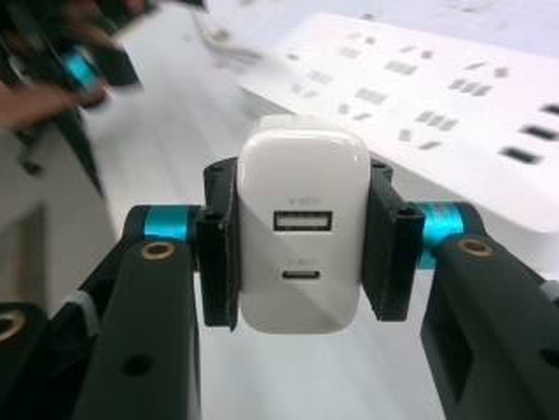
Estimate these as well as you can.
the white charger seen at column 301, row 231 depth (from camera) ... 9.9 cm
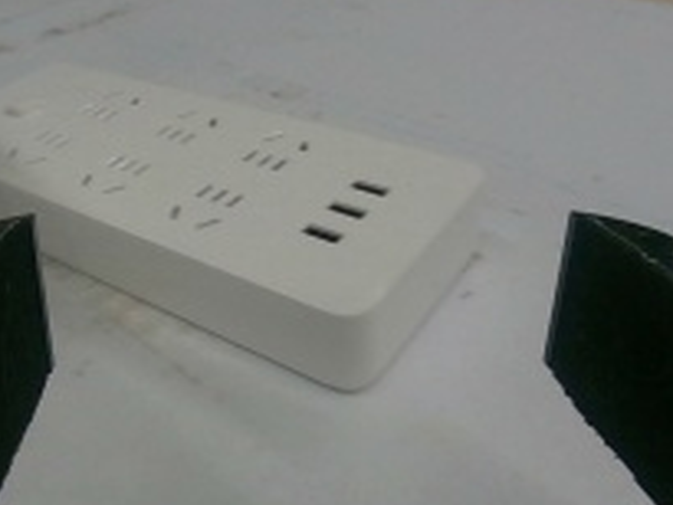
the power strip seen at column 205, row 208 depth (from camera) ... 22.8 cm
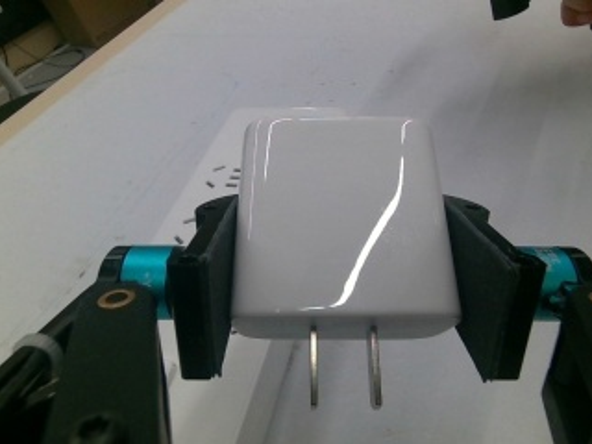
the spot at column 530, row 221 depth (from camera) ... 21.6 cm
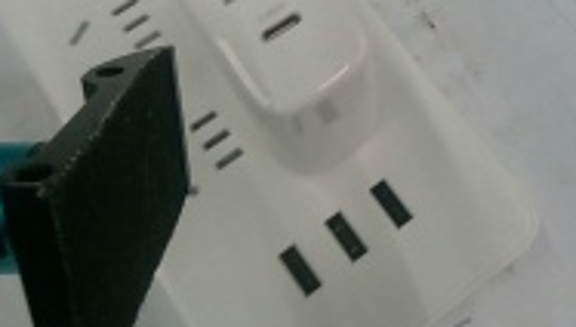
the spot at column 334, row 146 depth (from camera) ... 17.1 cm
